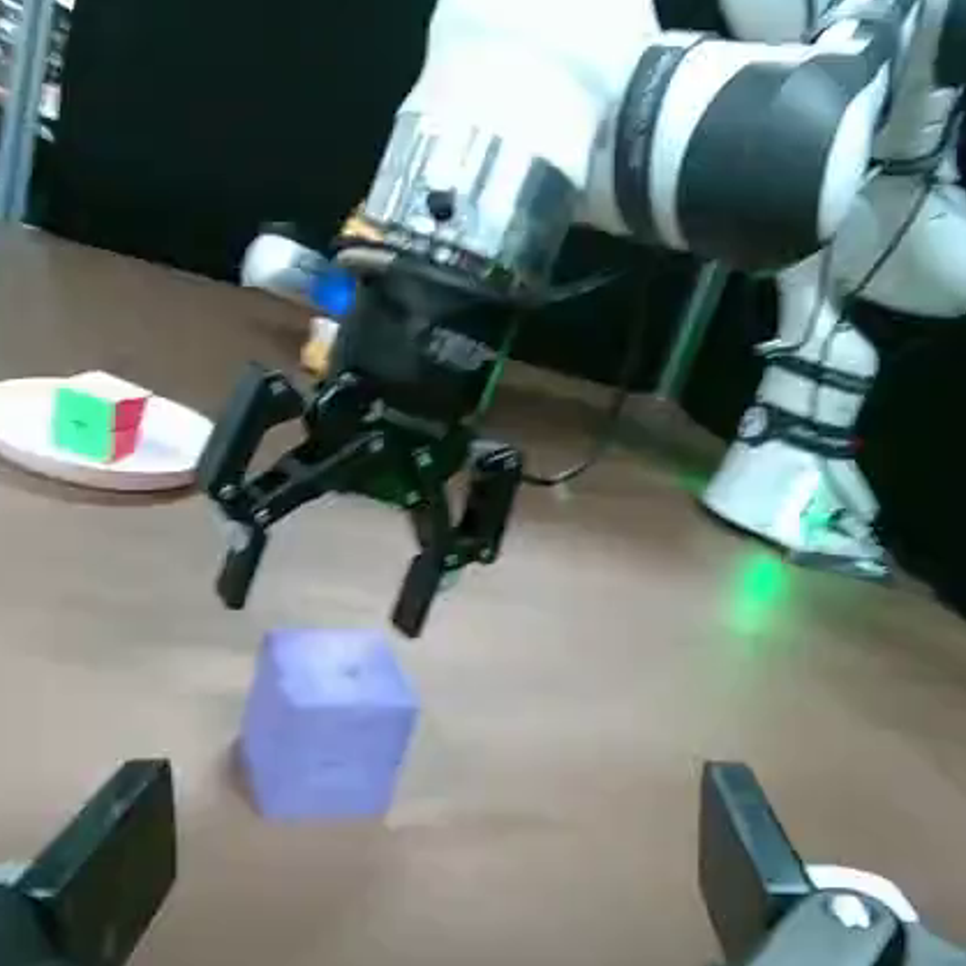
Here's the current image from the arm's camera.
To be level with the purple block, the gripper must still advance 21.8 cm.
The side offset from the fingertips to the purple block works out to 6.2 cm to the left.
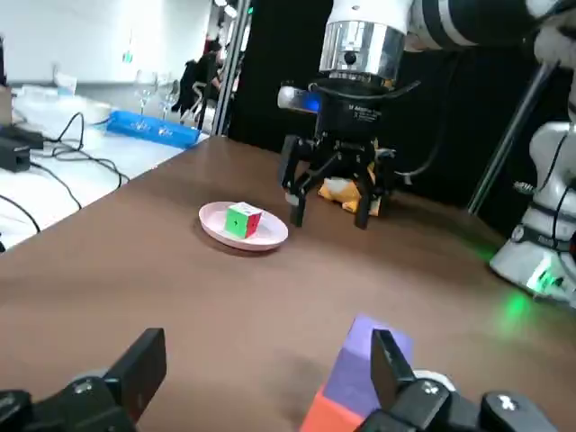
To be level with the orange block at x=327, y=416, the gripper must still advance 14.9 cm.
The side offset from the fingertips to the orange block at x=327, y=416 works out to 4.1 cm to the right.
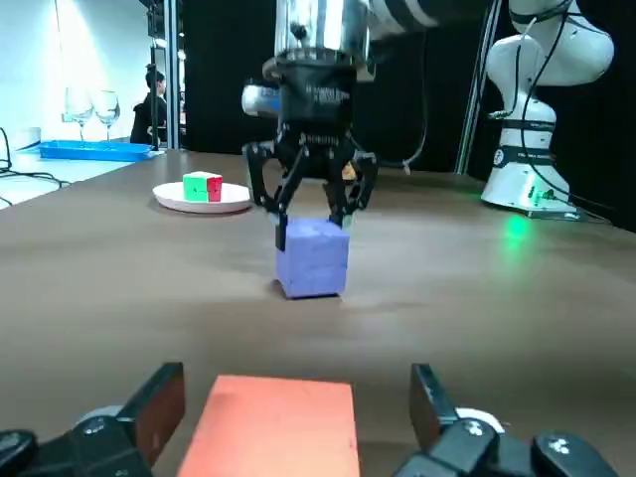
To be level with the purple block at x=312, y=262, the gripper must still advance 21.6 cm.
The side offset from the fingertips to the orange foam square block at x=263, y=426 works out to 1.3 cm to the left.
